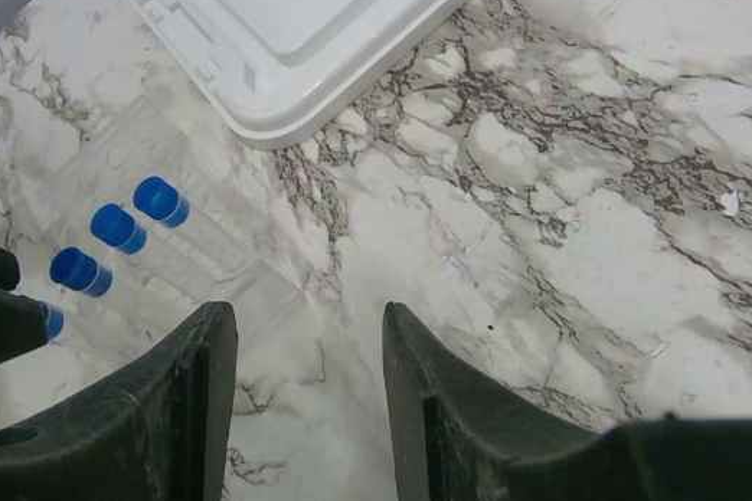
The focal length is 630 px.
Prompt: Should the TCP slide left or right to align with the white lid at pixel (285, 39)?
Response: Left.

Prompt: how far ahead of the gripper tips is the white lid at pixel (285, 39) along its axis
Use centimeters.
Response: Roughly 19.6 cm.

